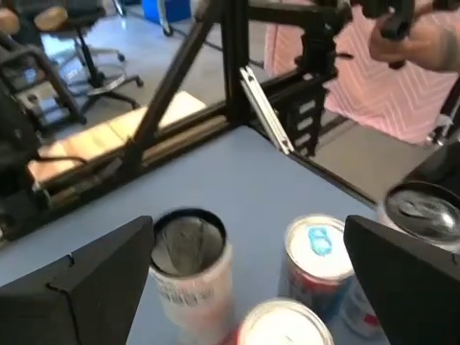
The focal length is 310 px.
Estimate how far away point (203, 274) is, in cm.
18.3
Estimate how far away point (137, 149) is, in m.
0.453
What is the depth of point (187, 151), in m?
0.508
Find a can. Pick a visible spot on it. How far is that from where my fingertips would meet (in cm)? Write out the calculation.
Where the fingertips would meet: pixel (249, 229), depth ≈ 11.0 cm
Can: pixel (280, 322), depth ≈ 19.0 cm
Ahead = object depth - fingertip depth = 19.0 - 11.0 = 8.0 cm
Right of the fingertips ≈ 2.7 cm
Down from the fingertips ≈ 7.1 cm
Total distance = √(ahead² + right² + down²) = √(8.0² + 2.7² + 7.1²) = 11.0 cm
